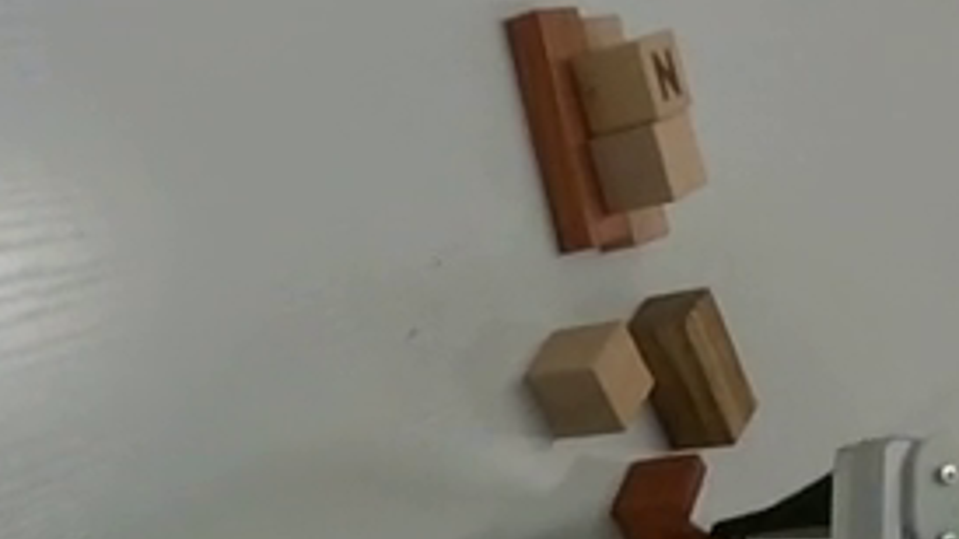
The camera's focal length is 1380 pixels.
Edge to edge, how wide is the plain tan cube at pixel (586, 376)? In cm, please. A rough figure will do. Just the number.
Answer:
4
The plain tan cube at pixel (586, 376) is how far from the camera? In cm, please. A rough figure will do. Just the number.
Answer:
48
